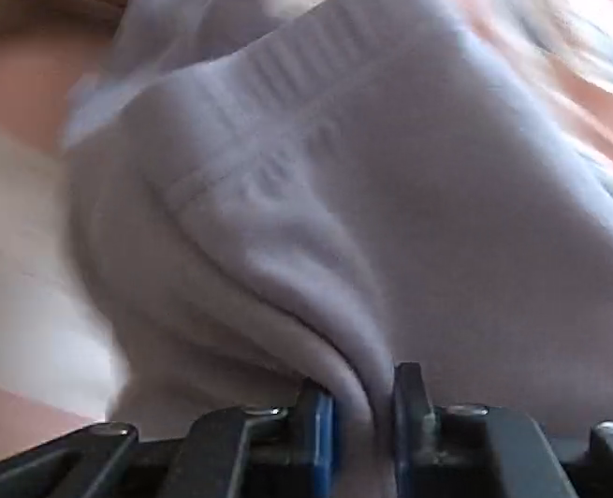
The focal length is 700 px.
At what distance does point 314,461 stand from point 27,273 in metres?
0.237

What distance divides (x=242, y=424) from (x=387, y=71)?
0.088m

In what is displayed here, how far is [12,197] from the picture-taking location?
0.294 meters

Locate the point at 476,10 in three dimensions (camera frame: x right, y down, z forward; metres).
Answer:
(0.156, -0.221, 0.614)

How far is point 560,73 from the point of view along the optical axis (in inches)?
27.83

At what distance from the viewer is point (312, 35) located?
0.155 meters

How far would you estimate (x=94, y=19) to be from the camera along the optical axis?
0.293 meters

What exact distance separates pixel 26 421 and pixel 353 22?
0.715ft

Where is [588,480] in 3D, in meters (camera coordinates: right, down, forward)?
(0.038, 0.032, 0.087)

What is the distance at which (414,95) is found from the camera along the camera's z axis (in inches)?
5.98

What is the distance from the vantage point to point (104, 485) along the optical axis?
0.083 meters

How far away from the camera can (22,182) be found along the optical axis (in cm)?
29.7

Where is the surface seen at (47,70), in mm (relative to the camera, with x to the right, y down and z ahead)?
(-118, -79, 295)

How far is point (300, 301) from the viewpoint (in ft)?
0.440

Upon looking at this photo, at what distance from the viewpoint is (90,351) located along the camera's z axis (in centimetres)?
32.5
